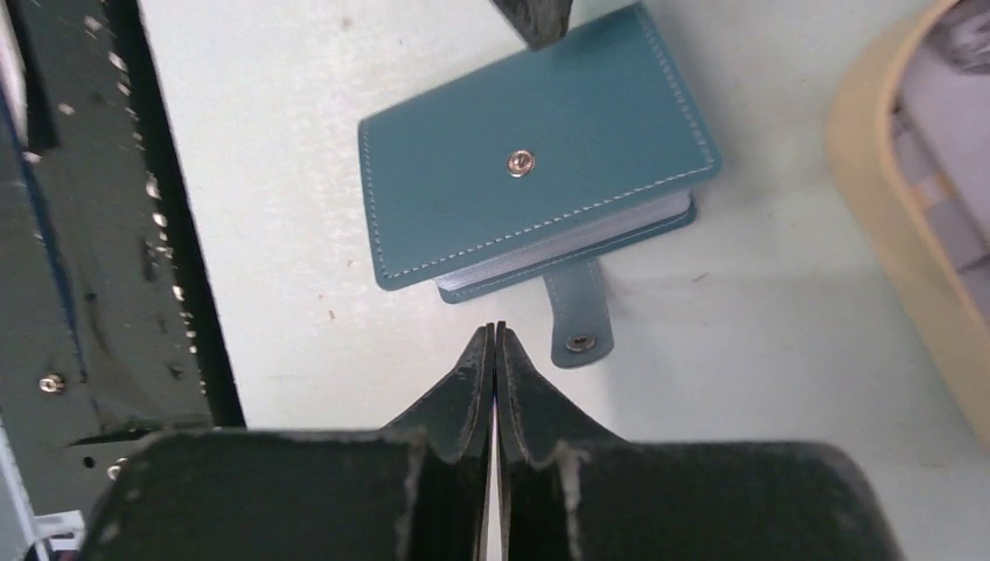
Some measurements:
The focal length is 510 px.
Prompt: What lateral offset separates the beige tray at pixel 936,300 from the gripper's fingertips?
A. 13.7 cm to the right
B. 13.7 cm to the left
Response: A

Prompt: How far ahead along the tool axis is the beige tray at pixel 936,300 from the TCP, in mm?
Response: 11 mm

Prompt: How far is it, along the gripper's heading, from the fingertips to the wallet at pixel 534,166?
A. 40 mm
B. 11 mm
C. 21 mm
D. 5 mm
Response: A

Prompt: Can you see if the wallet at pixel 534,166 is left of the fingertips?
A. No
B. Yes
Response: A

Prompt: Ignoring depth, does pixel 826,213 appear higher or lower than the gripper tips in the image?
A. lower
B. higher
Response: B

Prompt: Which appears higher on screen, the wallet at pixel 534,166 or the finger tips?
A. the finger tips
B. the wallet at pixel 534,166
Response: B

